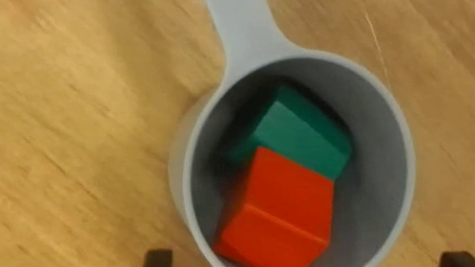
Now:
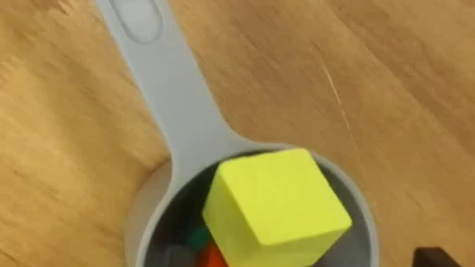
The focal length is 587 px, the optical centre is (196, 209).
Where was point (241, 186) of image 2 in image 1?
moved
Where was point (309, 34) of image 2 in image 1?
out of view
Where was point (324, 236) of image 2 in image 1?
moved
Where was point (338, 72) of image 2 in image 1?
[379, 20]
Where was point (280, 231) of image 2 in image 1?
moved
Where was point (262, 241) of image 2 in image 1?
moved
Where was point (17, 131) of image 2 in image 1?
[75, 47]
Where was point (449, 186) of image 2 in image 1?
out of view
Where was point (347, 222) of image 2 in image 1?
moved
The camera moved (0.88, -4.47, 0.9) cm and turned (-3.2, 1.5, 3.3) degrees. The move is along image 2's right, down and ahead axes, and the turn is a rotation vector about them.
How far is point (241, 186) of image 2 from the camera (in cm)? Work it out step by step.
In image 1: it moved, so can't triangulate
Depth ≈ 17.3 cm
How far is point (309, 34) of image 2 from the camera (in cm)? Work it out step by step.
In image 1: out of view, so can't triangulate
Depth ≈ 24.1 cm
